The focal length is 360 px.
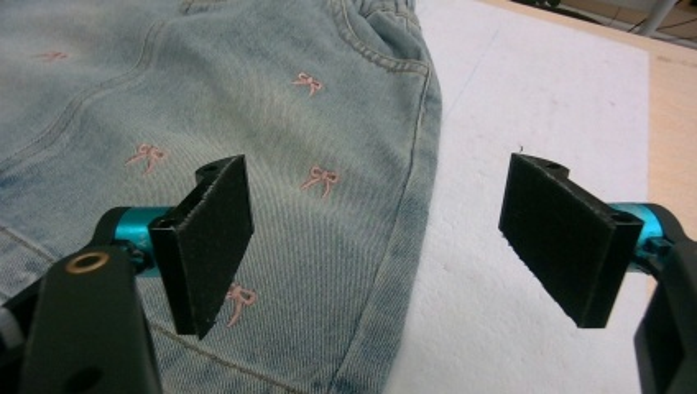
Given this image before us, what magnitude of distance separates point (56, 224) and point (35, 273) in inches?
0.92

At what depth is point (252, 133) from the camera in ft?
0.62

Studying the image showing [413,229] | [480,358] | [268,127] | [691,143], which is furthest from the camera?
[691,143]

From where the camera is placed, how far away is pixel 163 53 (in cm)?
21.1

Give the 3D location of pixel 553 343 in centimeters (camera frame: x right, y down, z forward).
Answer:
(8.3, 6.0, 14.4)

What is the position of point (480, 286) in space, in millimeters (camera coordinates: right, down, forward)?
(59, 40, 158)

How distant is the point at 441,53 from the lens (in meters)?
0.29

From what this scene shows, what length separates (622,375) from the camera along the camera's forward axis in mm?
138

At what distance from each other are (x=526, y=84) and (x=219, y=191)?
0.840 ft

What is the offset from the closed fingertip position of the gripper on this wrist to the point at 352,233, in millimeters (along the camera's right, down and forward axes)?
(-7, 11, 51)

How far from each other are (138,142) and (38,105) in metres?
0.08

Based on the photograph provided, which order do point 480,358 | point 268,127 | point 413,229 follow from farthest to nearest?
point 268,127 > point 413,229 > point 480,358

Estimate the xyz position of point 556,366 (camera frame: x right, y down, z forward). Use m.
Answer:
(0.081, 0.067, 0.138)

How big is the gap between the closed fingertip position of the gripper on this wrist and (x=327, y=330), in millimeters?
53

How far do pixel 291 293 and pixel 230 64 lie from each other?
0.14 m

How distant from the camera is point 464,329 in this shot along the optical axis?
14.5 cm

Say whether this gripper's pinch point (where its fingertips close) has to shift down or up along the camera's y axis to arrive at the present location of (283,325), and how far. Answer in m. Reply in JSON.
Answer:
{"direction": "down", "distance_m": 0.043}

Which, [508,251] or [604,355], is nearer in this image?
[604,355]

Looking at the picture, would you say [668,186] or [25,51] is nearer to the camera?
[668,186]

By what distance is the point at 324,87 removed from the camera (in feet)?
0.69

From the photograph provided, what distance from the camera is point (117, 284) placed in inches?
2.42

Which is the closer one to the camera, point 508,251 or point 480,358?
point 480,358

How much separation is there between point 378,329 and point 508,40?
28.3 centimetres

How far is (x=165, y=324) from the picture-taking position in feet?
0.42

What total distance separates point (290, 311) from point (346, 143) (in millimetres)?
90

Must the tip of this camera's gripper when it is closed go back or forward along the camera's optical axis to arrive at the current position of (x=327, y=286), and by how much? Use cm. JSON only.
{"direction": "forward", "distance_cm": 3.4}

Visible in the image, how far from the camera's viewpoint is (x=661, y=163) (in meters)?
0.22
